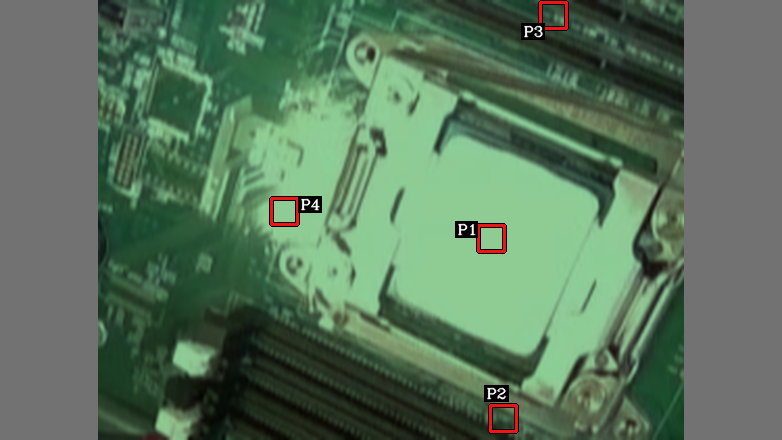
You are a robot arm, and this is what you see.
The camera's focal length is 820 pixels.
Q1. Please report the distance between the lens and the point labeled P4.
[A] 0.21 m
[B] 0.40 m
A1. A

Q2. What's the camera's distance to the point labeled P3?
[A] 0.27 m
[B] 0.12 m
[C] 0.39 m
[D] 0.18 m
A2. D

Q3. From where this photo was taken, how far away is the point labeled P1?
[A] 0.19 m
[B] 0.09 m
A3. A

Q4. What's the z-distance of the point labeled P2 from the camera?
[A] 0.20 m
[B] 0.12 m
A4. A

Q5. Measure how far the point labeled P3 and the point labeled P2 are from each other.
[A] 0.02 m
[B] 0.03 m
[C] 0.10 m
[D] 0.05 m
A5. C

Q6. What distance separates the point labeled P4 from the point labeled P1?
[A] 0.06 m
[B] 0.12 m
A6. A

